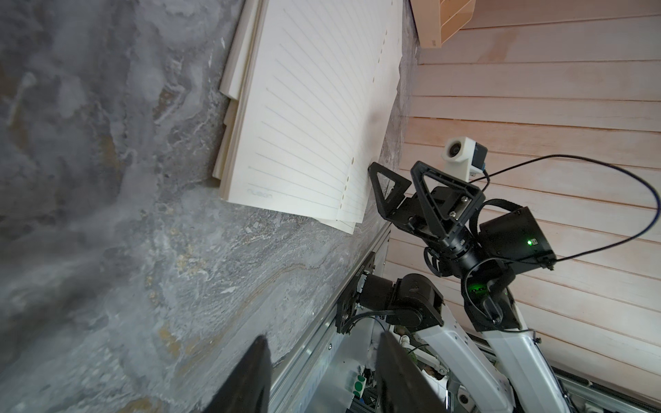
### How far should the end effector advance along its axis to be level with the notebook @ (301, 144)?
~4.2 inches.

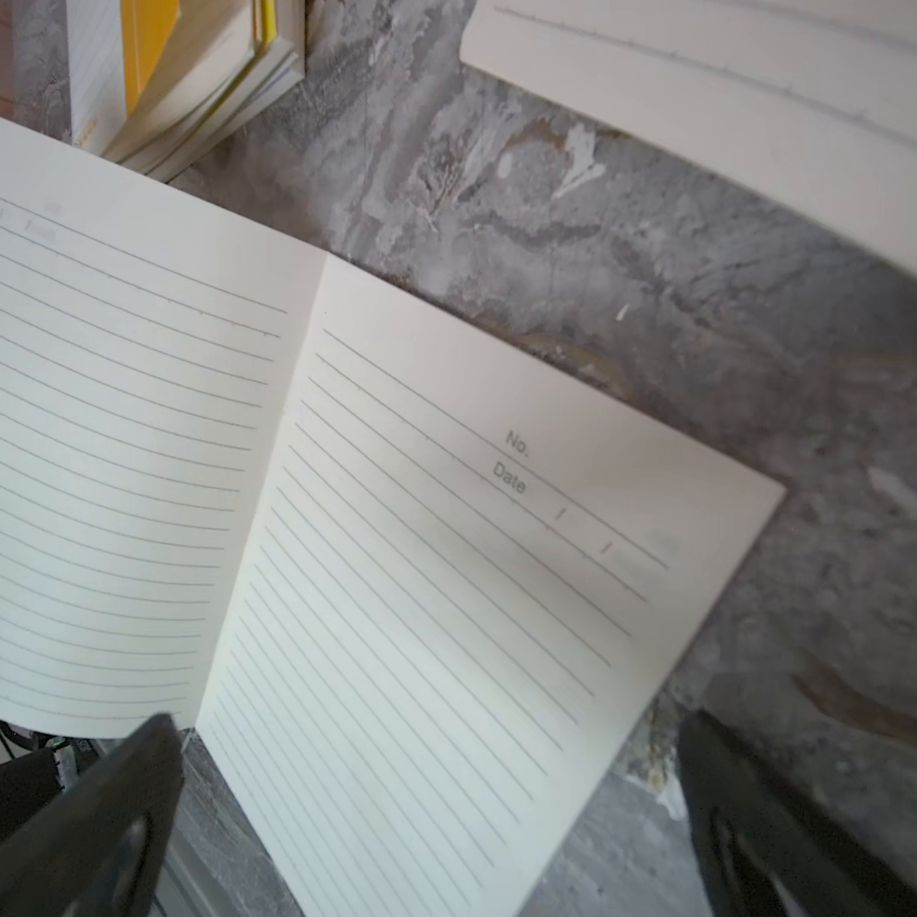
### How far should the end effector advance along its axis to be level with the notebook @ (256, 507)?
~4.2 inches.

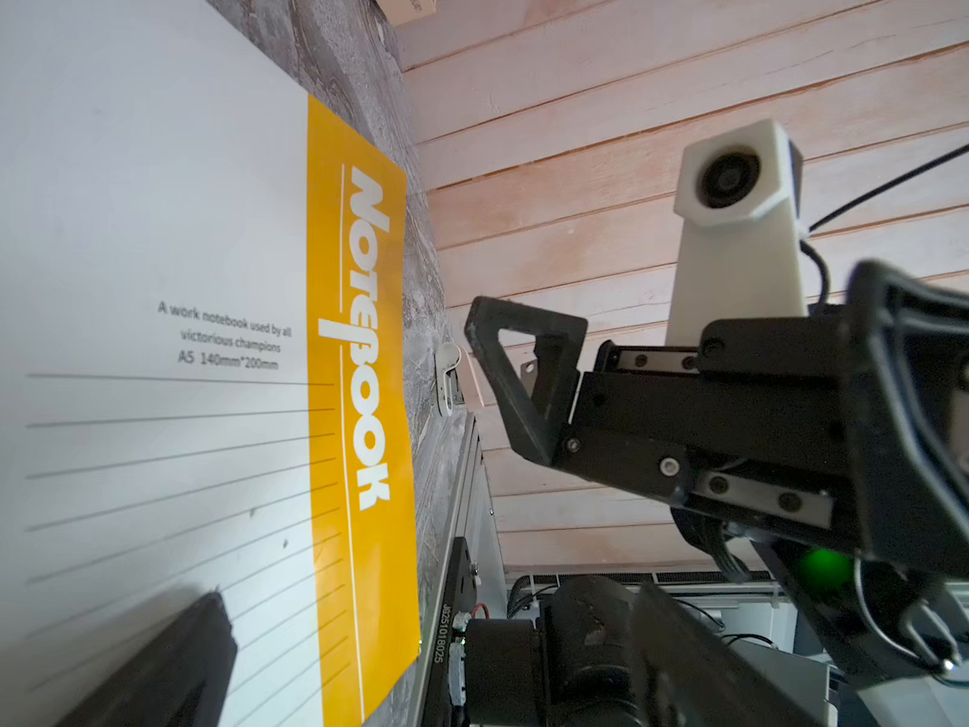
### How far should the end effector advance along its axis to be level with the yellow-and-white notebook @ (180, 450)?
~0.7 inches.

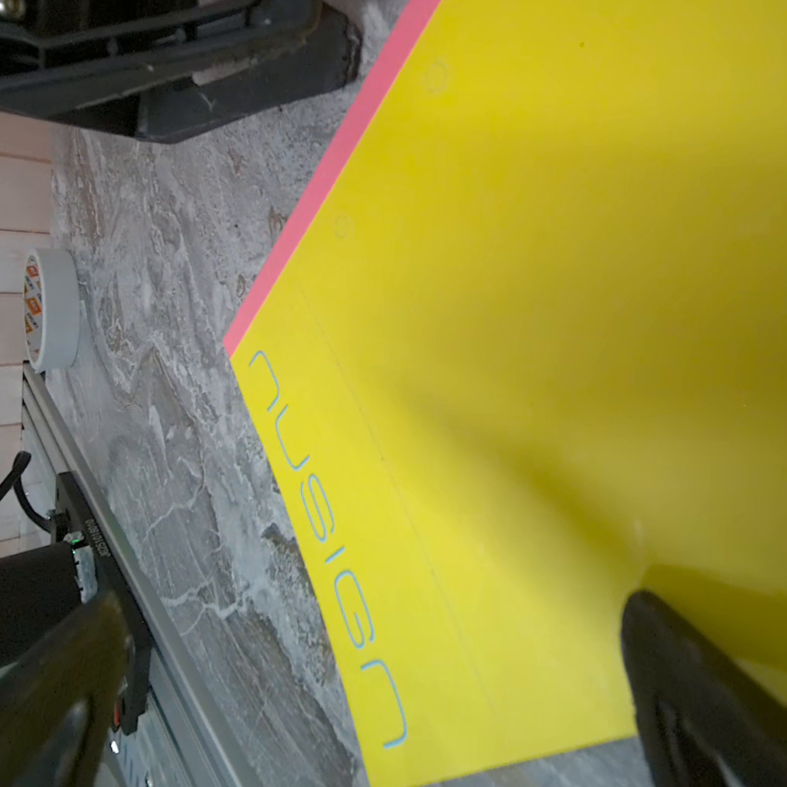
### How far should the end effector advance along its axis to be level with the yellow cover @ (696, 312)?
~0.8 inches.

